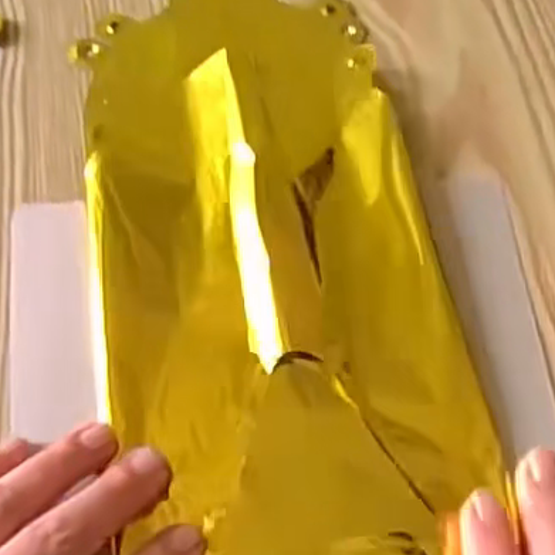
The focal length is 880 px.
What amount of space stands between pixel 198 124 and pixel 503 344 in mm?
144

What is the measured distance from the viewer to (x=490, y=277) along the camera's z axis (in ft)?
1.105

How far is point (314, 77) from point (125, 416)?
0.513 feet

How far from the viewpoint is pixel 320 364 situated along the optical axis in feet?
1.024

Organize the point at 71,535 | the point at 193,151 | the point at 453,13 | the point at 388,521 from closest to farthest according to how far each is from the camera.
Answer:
1. the point at 71,535
2. the point at 388,521
3. the point at 193,151
4. the point at 453,13

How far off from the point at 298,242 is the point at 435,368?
0.068 meters

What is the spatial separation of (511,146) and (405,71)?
56 millimetres

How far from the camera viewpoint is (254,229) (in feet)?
1.075

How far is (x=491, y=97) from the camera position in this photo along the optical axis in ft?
1.236

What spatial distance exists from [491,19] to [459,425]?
192 millimetres

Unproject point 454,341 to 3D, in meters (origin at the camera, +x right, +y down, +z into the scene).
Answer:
(0.064, 0.023, 0.316)

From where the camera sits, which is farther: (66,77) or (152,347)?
(66,77)

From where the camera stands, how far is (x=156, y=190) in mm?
334

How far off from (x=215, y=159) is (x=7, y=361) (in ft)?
0.355

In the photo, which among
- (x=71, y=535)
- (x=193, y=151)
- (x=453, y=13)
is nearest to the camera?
(x=71, y=535)

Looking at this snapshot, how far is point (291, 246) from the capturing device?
326 mm

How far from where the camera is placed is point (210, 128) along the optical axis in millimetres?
344

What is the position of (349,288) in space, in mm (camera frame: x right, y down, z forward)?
(27, 4, 324)

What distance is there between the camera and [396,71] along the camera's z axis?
0.379 m

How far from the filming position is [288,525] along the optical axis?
11.57 inches

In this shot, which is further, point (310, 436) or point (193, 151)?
point (193, 151)

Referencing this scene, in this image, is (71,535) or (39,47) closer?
(71,535)

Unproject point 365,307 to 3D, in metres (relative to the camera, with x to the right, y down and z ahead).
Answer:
(0.032, 0.011, 0.321)
